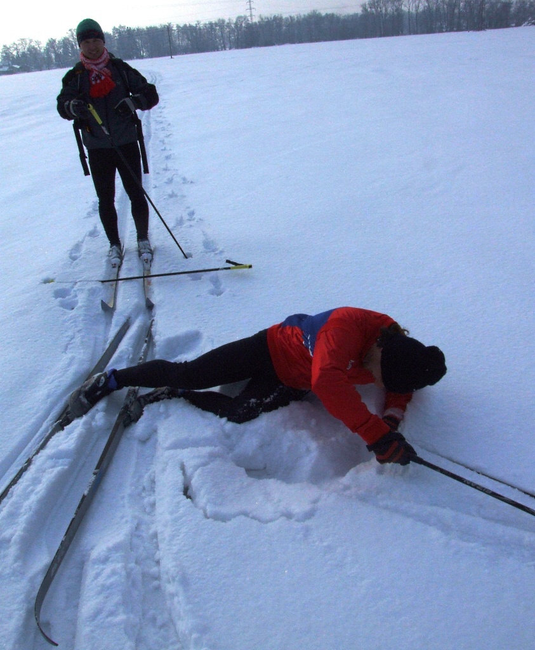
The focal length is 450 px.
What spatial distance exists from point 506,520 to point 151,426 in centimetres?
157

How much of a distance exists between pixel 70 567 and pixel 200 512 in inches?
19.6

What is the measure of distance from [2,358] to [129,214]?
267 centimetres

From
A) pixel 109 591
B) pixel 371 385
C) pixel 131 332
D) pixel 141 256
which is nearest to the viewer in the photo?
pixel 109 591

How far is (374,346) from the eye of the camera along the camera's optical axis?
2025 millimetres

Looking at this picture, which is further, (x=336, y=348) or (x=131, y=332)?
(x=131, y=332)

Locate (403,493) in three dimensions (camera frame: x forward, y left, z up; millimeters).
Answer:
(1795, -537, -666)

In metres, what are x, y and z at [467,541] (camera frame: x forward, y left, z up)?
(1.62, -0.71, -0.77)

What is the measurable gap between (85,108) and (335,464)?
9.21 ft

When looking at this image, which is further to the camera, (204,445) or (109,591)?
(204,445)

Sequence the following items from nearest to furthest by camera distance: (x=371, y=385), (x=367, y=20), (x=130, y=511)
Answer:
(x=130, y=511) → (x=371, y=385) → (x=367, y=20)

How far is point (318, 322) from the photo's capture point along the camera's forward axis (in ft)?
6.99

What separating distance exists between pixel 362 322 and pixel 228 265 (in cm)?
184

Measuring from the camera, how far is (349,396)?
1.87m

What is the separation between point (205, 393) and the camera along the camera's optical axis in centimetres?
235

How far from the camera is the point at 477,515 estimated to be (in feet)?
5.67

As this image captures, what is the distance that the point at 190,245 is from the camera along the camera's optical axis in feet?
13.3

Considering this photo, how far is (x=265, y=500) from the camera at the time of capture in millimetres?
1822

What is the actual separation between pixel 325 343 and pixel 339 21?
73001 mm

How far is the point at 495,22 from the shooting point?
42.6 metres

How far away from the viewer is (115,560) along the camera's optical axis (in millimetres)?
1636

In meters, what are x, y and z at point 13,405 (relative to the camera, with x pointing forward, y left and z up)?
(2.35, 1.32, -0.42)

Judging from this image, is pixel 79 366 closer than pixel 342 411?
No
